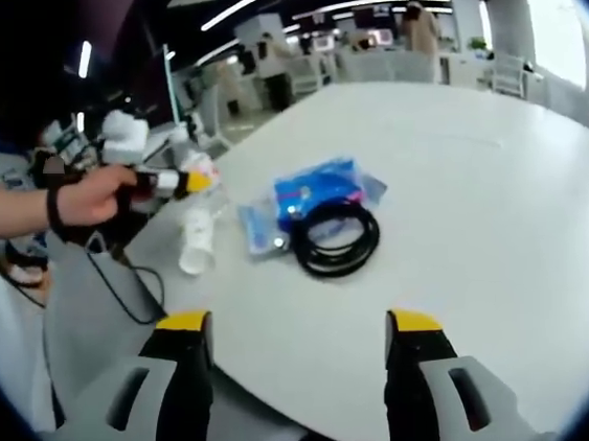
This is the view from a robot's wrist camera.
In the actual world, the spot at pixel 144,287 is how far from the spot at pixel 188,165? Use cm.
Around 23.5 cm.
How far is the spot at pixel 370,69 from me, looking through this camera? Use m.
0.914 m or so.
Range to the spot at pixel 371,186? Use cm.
30.3 cm, roughly.
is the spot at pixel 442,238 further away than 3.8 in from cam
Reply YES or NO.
YES
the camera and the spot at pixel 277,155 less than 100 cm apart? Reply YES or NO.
YES
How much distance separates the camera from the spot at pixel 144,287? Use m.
About 0.324 m from the camera.
